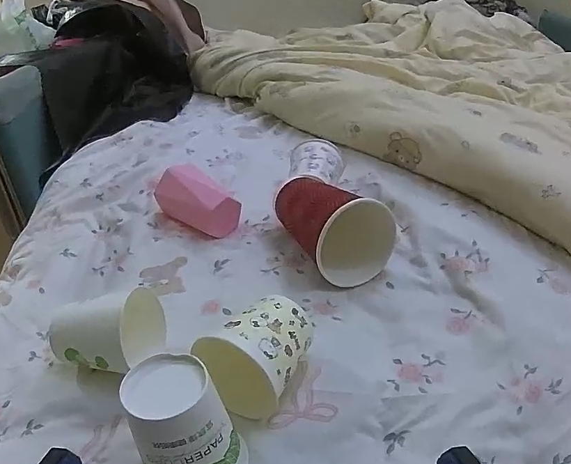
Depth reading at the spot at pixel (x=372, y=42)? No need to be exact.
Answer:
117 centimeters
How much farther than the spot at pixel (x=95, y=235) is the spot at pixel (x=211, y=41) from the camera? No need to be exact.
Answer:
75 centimeters
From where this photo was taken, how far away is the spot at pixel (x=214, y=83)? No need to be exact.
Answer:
97 centimeters
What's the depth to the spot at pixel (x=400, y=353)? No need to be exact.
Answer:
32 centimeters
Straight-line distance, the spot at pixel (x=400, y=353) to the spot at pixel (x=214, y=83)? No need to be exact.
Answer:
82 centimeters
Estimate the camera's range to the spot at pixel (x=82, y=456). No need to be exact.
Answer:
25 centimeters
